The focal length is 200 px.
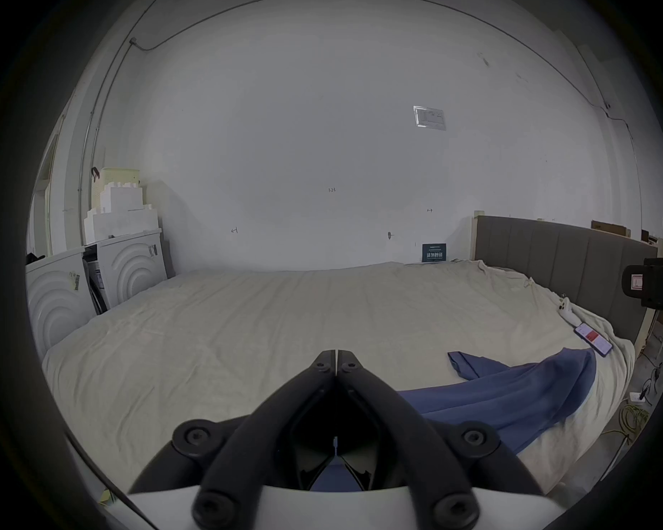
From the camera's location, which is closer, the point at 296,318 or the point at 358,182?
the point at 296,318

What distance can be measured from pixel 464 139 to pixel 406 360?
144.9 centimetres

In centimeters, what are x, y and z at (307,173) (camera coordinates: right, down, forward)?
(-14.6, -54.5, 112.7)

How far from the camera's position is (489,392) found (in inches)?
9.02

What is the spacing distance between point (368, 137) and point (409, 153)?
0.271m

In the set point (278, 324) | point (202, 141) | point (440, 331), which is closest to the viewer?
point (440, 331)

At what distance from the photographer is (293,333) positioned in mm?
524

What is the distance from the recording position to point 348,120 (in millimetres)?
1035

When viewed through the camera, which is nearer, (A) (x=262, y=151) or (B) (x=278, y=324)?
(B) (x=278, y=324)

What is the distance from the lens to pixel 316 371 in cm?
8.7

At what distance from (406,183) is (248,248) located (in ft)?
3.501

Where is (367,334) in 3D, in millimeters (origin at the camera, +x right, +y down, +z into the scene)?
(94, 183, 505)

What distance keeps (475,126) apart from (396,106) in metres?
0.620

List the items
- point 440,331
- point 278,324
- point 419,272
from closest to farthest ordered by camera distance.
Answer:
point 440,331, point 278,324, point 419,272

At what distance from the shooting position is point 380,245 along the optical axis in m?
1.218

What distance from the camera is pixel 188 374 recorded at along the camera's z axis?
34.0 centimetres

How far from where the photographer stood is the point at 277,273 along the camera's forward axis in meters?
1.136

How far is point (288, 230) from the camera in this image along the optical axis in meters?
1.211

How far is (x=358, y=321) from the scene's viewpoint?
22.51 inches

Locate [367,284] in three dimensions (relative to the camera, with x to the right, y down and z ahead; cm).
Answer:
(15.5, 8.5, 87.5)

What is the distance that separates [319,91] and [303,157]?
48.7 centimetres

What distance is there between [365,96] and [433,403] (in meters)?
1.493

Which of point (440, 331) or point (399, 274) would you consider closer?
point (440, 331)
